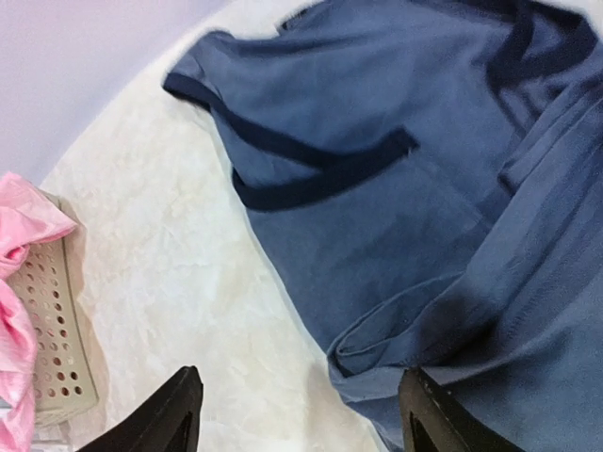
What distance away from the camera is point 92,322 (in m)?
0.263

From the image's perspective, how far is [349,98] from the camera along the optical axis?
20.2 centimetres

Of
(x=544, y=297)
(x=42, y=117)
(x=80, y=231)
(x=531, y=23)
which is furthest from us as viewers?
(x=42, y=117)

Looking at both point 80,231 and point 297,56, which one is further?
point 80,231

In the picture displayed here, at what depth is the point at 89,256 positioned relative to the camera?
28.8 centimetres

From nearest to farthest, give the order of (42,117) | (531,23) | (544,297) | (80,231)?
(544,297) < (531,23) < (80,231) < (42,117)

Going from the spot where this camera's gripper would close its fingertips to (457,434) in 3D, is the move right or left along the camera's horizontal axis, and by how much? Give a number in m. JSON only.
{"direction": "right", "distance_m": 0.035}

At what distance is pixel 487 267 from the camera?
0.431 ft

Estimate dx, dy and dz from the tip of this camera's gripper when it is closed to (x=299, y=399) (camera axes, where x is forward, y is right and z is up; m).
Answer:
(0.084, 0.000, -0.057)

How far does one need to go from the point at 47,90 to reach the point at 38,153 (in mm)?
117

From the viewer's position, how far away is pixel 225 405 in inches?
7.56

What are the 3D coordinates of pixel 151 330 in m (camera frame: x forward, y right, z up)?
(0.231, -0.120, -0.089)

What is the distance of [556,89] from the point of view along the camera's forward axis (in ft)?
0.453

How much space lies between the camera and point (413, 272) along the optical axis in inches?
6.14

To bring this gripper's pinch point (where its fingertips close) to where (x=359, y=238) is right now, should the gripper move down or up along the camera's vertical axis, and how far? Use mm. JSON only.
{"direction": "up", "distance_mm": 43}

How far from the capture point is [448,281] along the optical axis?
0.492 ft

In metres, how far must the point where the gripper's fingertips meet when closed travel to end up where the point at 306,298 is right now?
0.085

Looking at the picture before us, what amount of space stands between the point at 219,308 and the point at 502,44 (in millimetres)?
267

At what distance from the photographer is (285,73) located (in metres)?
0.226

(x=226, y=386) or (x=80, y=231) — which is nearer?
(x=226, y=386)

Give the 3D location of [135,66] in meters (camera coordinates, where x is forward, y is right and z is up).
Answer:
(0.351, -0.216, 0.204)

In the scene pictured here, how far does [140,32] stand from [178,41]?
55 millimetres

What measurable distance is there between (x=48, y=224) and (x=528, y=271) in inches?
15.50

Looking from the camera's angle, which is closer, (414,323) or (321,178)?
(414,323)

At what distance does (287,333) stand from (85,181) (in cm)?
30.9

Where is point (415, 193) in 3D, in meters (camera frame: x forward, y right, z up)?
(0.164, 0.063, 0.015)

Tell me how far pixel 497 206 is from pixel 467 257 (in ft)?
0.120
